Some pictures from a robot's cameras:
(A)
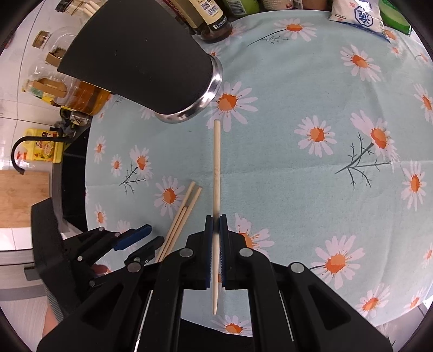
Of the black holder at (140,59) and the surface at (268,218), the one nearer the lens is the black holder at (140,59).
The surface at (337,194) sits 12 centimeters from the camera.
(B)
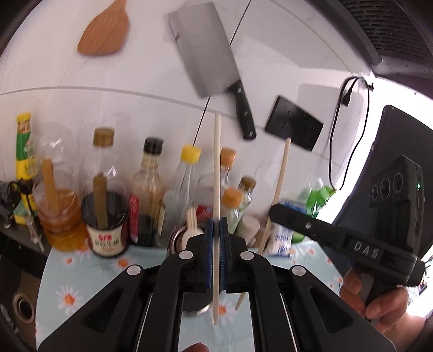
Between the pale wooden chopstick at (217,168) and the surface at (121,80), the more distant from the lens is the surface at (121,80).
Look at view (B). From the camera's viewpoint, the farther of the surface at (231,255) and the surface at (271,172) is the surface at (271,172).
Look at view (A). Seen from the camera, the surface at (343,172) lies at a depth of 12 centimeters.
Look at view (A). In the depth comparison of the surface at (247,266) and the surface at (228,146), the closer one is the surface at (247,266).
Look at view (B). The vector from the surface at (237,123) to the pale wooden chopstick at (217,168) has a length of 22 centimeters.
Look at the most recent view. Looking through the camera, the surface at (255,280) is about 6 centimeters away.
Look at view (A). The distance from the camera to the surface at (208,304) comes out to 18 centimeters.
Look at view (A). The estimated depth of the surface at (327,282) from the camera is 12 centimeters.
